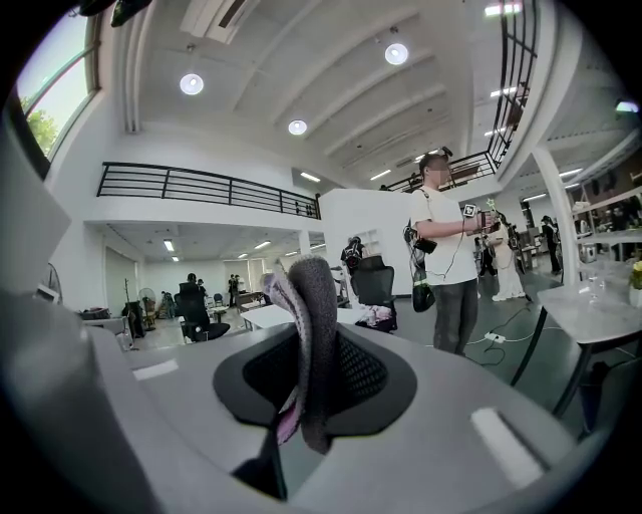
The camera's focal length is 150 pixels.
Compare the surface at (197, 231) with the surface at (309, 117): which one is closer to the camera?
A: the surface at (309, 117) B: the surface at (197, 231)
B
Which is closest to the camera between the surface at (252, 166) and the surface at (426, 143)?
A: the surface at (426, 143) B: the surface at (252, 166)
B
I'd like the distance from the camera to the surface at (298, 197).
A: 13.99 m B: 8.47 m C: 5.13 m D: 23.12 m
C
